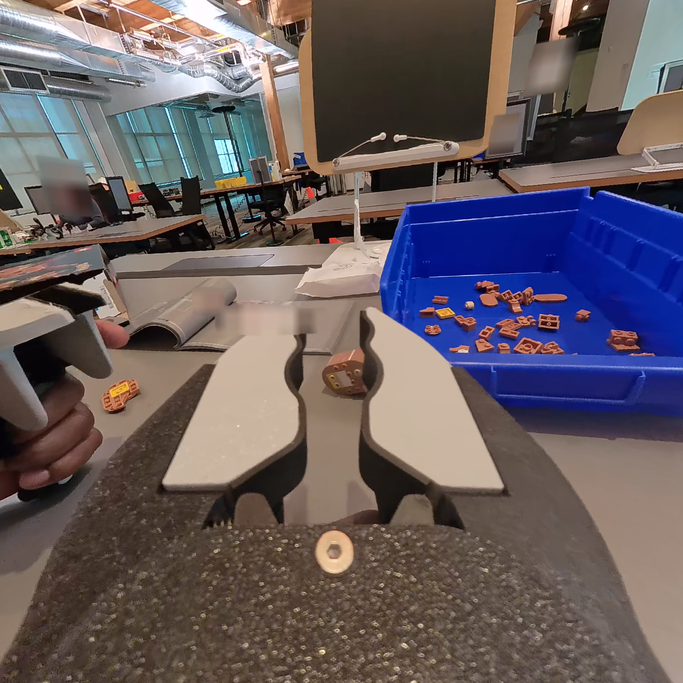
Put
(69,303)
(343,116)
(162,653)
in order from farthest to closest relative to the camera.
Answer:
1. (343,116)
2. (69,303)
3. (162,653)

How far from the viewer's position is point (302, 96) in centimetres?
56.2

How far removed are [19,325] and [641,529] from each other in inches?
11.76

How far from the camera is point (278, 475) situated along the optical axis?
7.0cm

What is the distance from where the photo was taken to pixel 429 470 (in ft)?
0.220

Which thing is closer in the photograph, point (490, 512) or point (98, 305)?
point (490, 512)

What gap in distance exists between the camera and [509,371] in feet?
0.653

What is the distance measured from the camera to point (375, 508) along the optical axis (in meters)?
0.184

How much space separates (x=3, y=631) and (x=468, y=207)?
20.58 inches

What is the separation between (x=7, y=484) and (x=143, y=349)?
0.211 meters

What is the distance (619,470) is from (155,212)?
560.7cm

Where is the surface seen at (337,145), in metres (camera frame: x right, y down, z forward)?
(-0.010, -0.356, 0.563)

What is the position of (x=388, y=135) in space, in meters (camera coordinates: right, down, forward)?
(0.078, -0.350, 0.526)

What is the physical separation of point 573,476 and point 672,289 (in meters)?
0.171

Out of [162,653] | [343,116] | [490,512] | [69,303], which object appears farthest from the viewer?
[343,116]

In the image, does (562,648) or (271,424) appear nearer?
(562,648)

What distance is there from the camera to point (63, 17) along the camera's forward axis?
401.1 centimetres

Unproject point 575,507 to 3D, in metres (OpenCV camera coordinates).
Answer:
(0.044, 0.032, 0.062)

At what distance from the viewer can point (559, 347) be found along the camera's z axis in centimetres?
28.5

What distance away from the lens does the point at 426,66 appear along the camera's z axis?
479 mm

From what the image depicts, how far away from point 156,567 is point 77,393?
0.214 meters

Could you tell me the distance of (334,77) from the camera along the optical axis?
532 millimetres
